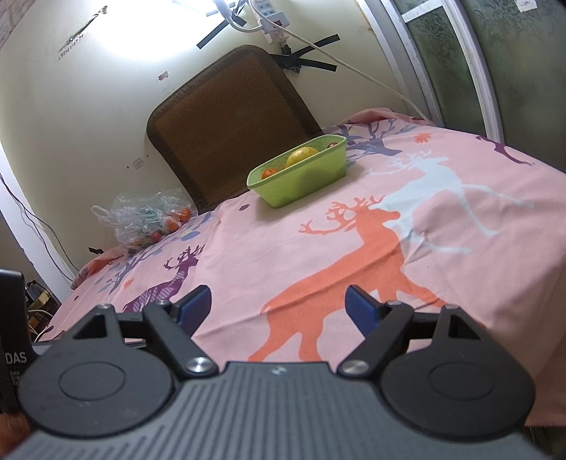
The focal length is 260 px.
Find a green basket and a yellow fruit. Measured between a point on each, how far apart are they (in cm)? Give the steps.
Green basket: pixel (293, 182), depth ≈ 38.0 cm
Yellow fruit: pixel (303, 152), depth ≈ 38.3 cm
Gap in the image plane ≈ 4.9 cm
Depth gap = 38.3 − 38.0 = 0.3 cm
Distance = √(gap in the image plane² + depth gap²) = √(4.9² + 0.3²) = 4.9 cm
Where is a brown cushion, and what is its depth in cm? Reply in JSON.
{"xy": [240, 114], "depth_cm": 60.4}
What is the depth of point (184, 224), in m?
0.66
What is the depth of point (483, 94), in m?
0.30
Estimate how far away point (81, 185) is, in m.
0.68
